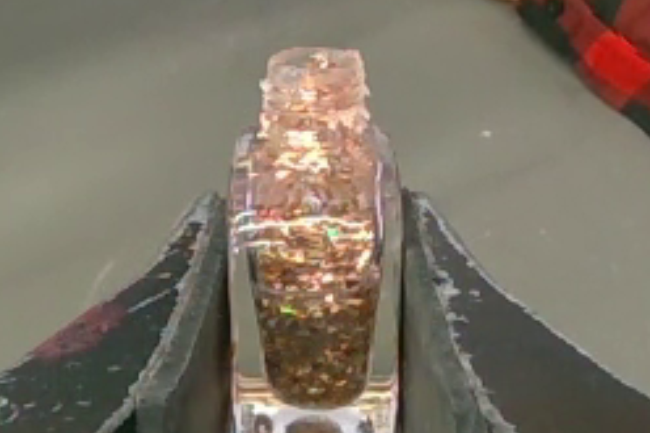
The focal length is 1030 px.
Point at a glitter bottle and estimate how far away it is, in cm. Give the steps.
Location: (315, 187)
Opposite edges: (231, 250), (399, 250)
Size in the image = 399 - 231 = 168 px
True size: about 2.0 cm
Depth = focal length * true size / size in the image = 1030 * 2.0 / 168 = 12.3 cm
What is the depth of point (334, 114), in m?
0.124
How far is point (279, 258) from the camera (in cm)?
11.8
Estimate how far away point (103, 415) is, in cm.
7.4
